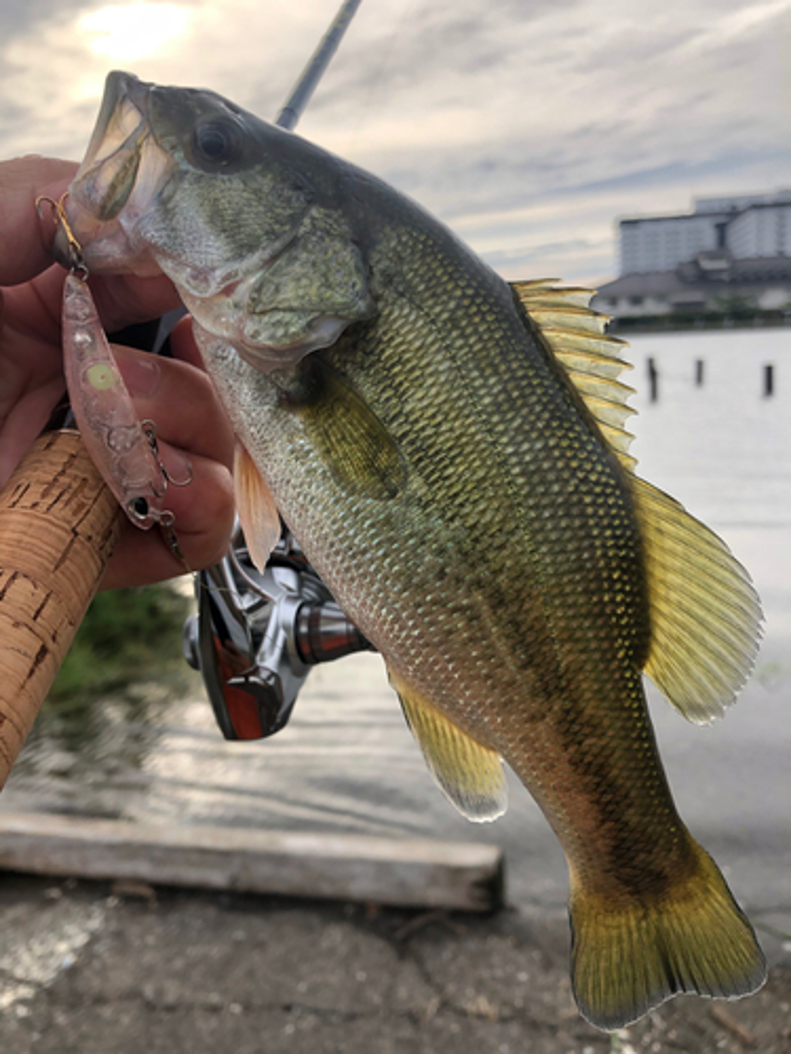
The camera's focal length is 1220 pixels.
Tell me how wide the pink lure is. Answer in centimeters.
1.2 centimetres
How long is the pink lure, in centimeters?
5.4 centimetres
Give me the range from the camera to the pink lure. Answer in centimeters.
24.8 centimetres
